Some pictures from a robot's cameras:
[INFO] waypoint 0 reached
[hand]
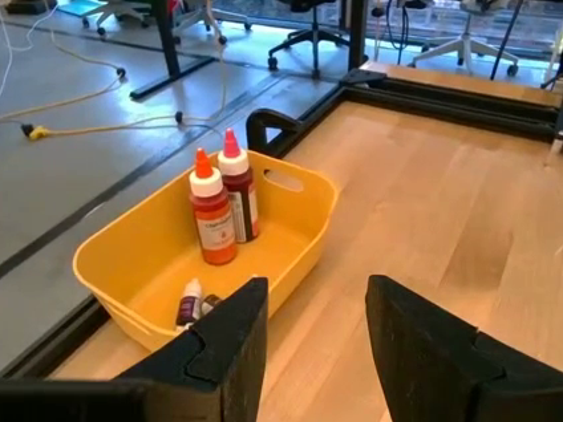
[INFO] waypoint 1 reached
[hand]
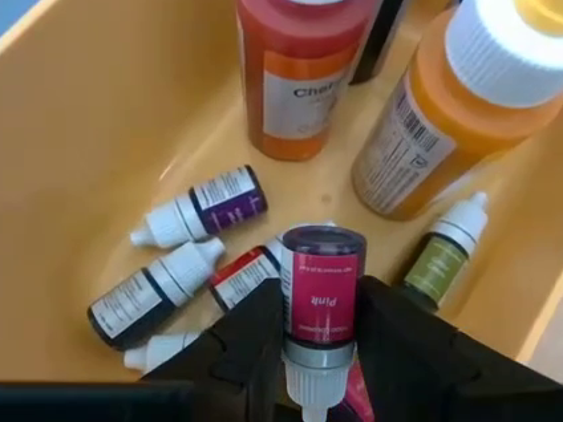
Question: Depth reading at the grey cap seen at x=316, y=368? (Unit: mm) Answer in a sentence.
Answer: In camera coordinates, the grey cap seen at x=316, y=368 has a depth of 94 millimeters.

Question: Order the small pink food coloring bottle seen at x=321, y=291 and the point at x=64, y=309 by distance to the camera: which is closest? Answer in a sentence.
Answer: Out of the small pink food coloring bottle seen at x=321, y=291 and the point at x=64, y=309, closest to the camera is the small pink food coloring bottle seen at x=321, y=291.

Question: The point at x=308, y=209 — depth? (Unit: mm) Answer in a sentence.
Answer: Seen from the camera, the point at x=308, y=209 lies at a depth of 163 millimeters.

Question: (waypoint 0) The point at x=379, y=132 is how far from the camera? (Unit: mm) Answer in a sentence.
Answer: From the lens, the point at x=379, y=132 is about 609 millimeters away.

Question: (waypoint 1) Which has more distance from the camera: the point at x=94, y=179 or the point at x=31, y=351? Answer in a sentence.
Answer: In terms of distance to the camera, between the point at x=31, y=351 and the point at x=94, y=179 the larger belongs to the point at x=94, y=179.

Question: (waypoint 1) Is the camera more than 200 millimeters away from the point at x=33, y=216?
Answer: no

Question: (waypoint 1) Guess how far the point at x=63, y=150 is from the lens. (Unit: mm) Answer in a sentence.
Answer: Seen from the camera, the point at x=63, y=150 lies at a depth of 119 millimeters.

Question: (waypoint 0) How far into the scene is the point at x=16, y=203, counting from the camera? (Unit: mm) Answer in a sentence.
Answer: The distance between the camera and the point at x=16, y=203 comes out to 2013 millimeters.

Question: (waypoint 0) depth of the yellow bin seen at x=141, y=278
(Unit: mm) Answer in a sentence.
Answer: In camera coordinates, the yellow bin seen at x=141, y=278 has a depth of 391 millimeters.

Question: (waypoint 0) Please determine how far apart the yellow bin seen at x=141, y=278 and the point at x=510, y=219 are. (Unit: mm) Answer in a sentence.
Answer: The distance of the yellow bin seen at x=141, y=278 from the point at x=510, y=219 is about 382 millimeters.

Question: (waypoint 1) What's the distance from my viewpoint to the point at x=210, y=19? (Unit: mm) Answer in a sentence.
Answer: The distance between the camera and the point at x=210, y=19 comes out to 142 millimeters.

